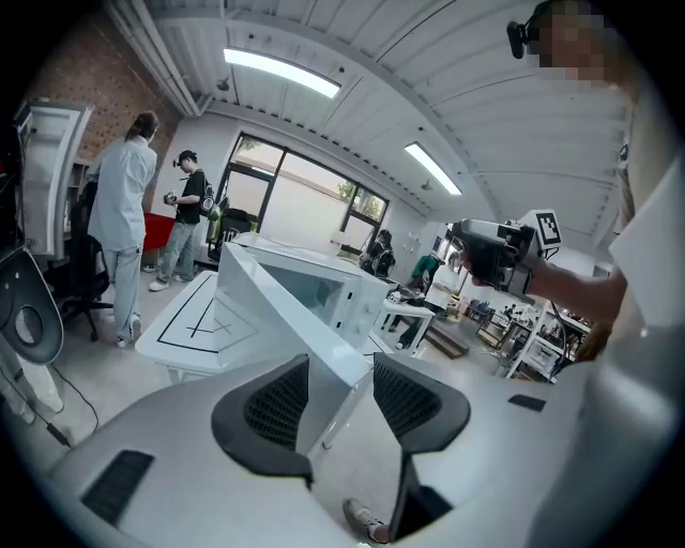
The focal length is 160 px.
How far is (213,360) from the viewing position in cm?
29.4

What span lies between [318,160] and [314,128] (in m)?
0.689

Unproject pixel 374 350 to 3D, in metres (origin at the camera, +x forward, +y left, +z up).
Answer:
(0.592, -0.124, -0.296)

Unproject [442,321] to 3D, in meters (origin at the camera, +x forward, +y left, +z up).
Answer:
(3.806, -2.661, -1.241)

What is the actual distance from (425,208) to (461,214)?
3.406ft

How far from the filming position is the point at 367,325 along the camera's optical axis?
517 mm

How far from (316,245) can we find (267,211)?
1.297 m

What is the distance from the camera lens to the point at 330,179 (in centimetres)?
324.8

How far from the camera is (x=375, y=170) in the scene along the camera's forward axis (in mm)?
3144

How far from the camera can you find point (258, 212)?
9.598 ft

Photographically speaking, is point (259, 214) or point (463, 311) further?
point (463, 311)

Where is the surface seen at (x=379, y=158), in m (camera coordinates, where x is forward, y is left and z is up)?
(2.716, -0.723, 2.273)

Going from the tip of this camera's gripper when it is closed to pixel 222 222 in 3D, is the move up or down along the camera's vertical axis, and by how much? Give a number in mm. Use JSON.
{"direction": "up", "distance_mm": 930}

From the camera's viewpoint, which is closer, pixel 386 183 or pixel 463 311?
pixel 386 183

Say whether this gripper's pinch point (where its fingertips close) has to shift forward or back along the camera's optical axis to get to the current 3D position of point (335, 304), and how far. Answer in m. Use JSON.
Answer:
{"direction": "forward", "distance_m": 0.391}

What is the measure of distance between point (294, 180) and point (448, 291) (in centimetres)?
346.8

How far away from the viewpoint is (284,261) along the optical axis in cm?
37.7

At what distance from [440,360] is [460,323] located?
2.654m

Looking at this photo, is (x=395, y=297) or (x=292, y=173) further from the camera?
(x=292, y=173)

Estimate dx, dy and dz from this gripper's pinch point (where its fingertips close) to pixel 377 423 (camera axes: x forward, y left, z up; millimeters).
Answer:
(216, -82, -331)

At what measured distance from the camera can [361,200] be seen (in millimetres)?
3687

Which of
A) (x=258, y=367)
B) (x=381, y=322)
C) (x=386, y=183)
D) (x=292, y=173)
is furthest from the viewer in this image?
(x=386, y=183)

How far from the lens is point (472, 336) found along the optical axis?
3.322 metres

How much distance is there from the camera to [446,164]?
6.646 ft

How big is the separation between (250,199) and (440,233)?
534.8 centimetres

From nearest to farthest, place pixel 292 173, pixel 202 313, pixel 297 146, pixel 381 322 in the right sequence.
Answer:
pixel 202 313 < pixel 381 322 < pixel 297 146 < pixel 292 173

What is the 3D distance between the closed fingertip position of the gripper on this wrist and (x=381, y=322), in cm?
144.1
